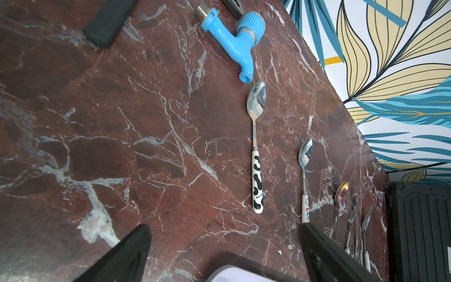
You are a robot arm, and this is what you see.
[request] In the camera's view, which direction should the gripper travel to get farther from the cow-patterned handle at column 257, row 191, left or right?
[reply] Left
[request] If objects in the photo were listed from top to bottom, which of the blue tap or the cow-patterned handle would come earlier?
[reply] The blue tap
